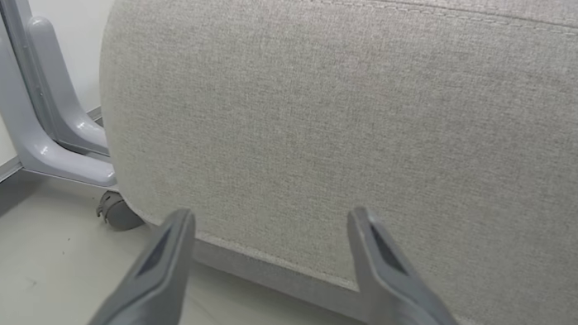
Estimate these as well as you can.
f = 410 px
point [168, 319] distance from lens: 0.08 m.
point [168, 319] to point [112, 193] dist: 0.51 m.
depth to point [49, 104]: 0.59 m.
distance camera to point [234, 292]: 0.47 m.
point [250, 147] camera range: 0.30 m.
point [281, 220] camera distance: 0.32 m.
point [112, 193] camera depth: 0.55 m.
